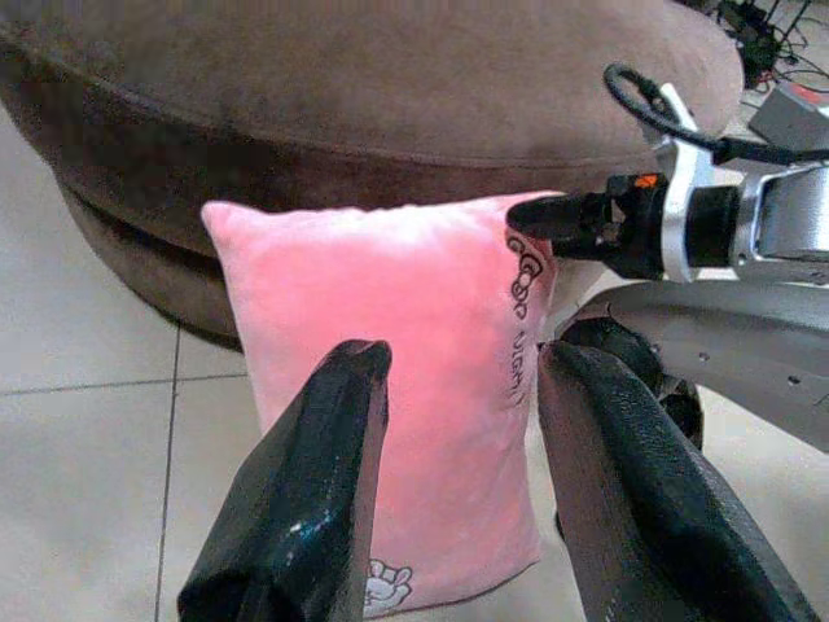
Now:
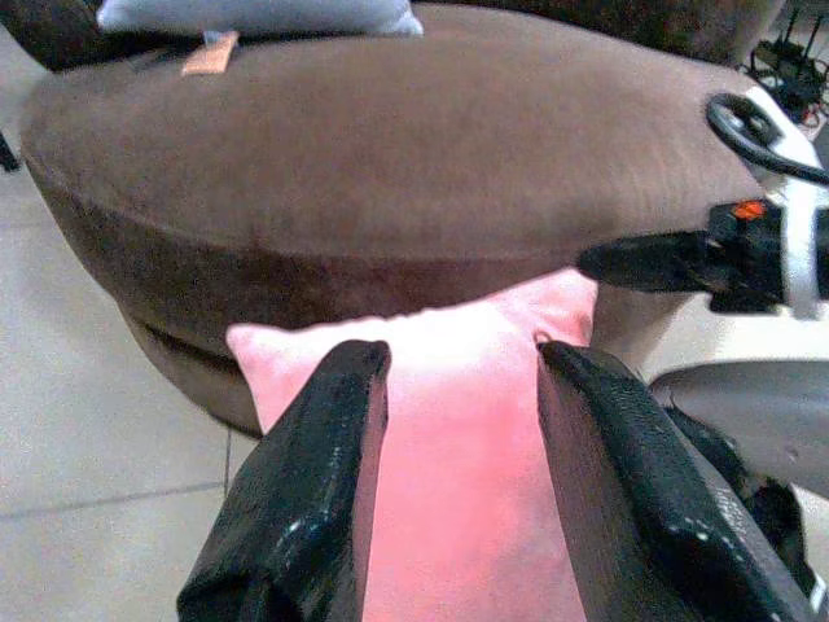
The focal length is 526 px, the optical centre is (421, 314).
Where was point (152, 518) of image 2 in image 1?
[95, 408]
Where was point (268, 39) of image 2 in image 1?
out of view
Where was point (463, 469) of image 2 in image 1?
[420, 361]
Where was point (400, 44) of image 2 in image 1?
out of view
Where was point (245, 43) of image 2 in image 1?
out of view
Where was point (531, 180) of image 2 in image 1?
[509, 91]
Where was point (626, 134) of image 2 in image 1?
[601, 58]
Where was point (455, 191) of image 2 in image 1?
[434, 91]
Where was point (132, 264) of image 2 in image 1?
[87, 136]
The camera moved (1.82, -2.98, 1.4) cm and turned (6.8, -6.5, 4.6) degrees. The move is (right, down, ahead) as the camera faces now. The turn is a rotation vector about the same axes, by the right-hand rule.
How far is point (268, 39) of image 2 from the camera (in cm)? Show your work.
Match in image 1: out of view, so can't triangulate
Estimated depth ≈ 50.7 cm
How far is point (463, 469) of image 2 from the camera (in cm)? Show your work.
Match in image 1: (420, 361)
Lens distortion: small
With the camera's turn undone = (420, 361) rotated by (-6.8, 6.5, -4.6) degrees = (487, 423)
Shift in y = 423 − 469 = -46 px
Pixels from centre = 423 − 314 = 109 px
Depth = (focal length × move down − pixels from centre × move ahead) ÷ shift = (526 × (-2.98) − 109 × 1.4) ÷ (-46) = (-1567.48 − 152.6) ÷ (-46) = -1720.08 ÷ (-46) = 37.4 cm
